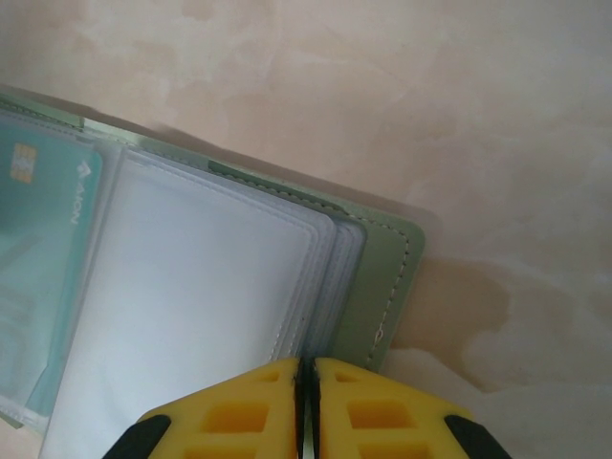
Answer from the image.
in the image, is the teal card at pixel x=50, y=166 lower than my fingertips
no
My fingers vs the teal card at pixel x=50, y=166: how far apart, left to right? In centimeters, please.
7.7 left
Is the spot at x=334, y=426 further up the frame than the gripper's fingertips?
no
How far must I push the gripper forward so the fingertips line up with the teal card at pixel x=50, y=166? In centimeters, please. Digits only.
4.0
